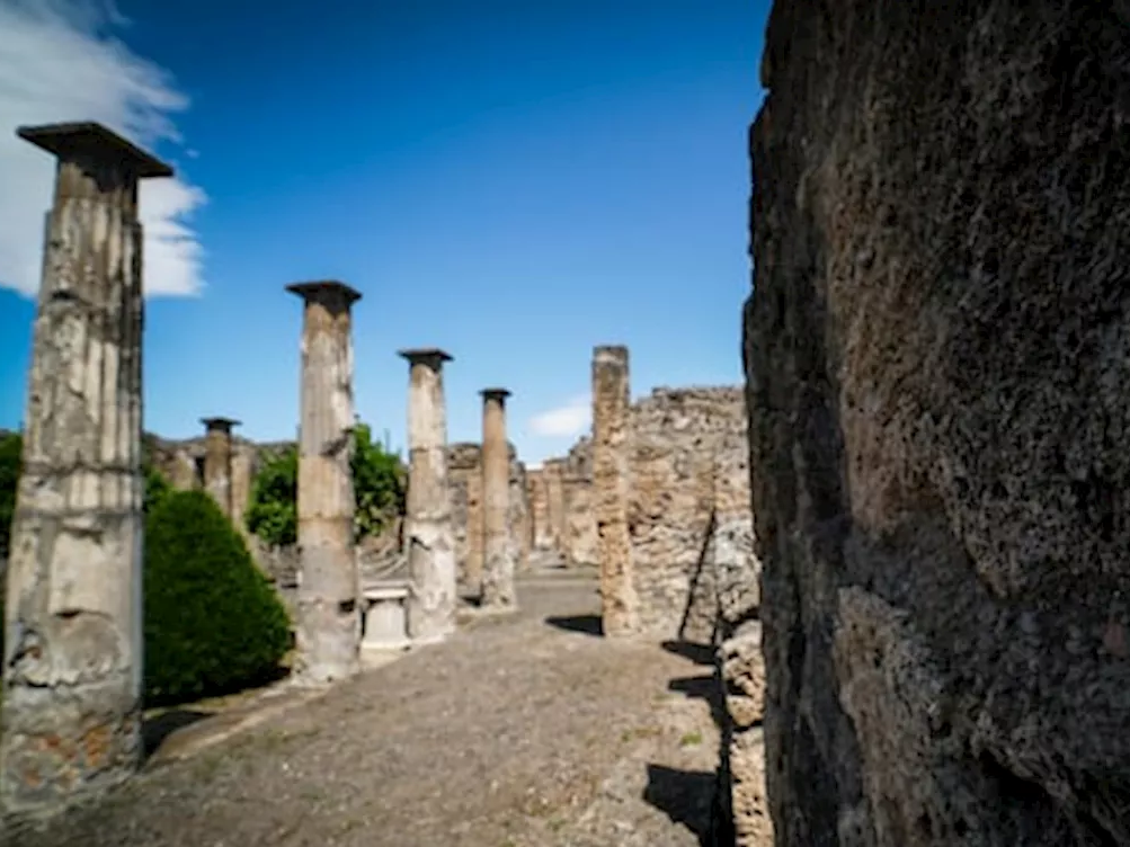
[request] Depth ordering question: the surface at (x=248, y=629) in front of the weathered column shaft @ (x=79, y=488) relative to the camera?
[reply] Nope.
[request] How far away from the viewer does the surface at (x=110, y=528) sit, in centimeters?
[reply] 479.6
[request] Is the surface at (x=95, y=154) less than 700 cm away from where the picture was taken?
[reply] Yep.
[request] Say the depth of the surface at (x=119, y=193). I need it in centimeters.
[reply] 492.6
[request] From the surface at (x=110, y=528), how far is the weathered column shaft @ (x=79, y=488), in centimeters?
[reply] 25.4
